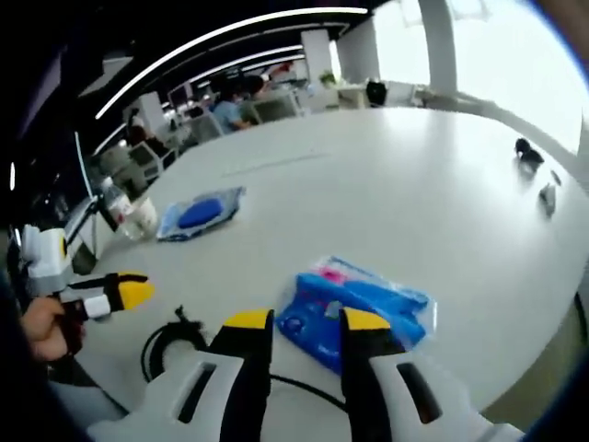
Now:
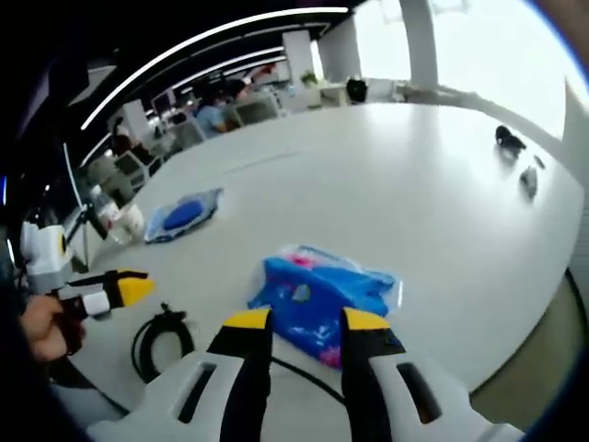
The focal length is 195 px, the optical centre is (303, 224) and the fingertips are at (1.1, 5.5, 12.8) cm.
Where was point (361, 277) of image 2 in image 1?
[394, 295]
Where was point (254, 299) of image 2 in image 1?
[282, 314]
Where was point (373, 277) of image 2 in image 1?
[404, 295]
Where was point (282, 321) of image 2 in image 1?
[312, 339]
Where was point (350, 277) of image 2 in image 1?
[383, 295]
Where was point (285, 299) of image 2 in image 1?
[317, 316]
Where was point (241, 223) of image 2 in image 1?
[264, 227]
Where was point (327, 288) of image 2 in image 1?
[362, 307]
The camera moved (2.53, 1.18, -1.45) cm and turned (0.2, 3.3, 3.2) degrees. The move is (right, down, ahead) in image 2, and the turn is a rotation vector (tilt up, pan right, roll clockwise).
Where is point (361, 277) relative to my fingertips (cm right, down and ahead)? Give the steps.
Match in image 1: (394, 295)
Lens distortion: too large to triangulate
Depth by eye ≈ 19.7 cm
Right of the camera ≈ 6.3 cm
Down from the camera ≈ 5.7 cm
Offset = (right, down, depth) - fingertips = (6.3, 5.7, 19.7) - (1.1, 5.5, 12.8) = (5.2, 0.2, 6.9) cm
Between the fingers? no
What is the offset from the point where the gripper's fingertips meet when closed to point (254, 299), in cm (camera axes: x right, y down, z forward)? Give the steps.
Match in image 1: (282, 314)
Lens distortion: too large to triangulate
Depth by eye ≈ 19.3 cm
Right of the camera ≈ -5.2 cm
Down from the camera ≈ 8.1 cm
Offset = (right, down, depth) - fingertips = (-5.2, 8.1, 19.3) - (1.1, 5.5, 12.8) = (-6.3, 2.6, 6.5) cm
Between the fingers? no
